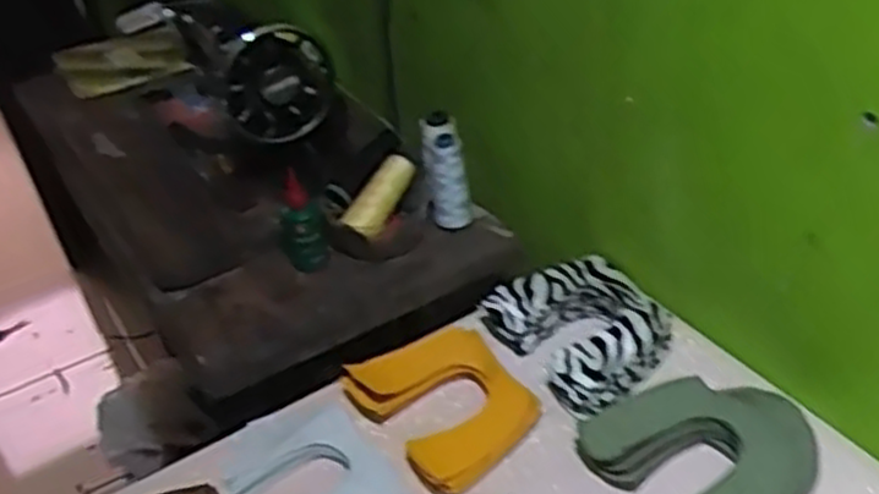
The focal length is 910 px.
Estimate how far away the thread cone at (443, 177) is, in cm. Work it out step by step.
Opposite edges: (435, 110), (454, 229)
Real span ≈ 13.9 cm
Apparent span = sqrt((454 - 435)^2 + (229 - 110)^2) = 121 px
Distance = focal length * real span / apparent span = 910 * 13.9 / 121 = 104.5 cm
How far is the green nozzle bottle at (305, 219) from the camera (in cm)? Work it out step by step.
Opposite edges: (289, 167), (309, 273)
Real span ≈ 11.9 cm
Apparent span = sqrt((309 - 289)^2 + (273 - 167)^2) = 108 px
Distance = focal length * real span / apparent span = 910 * 11.9 / 108 = 100.3 cm
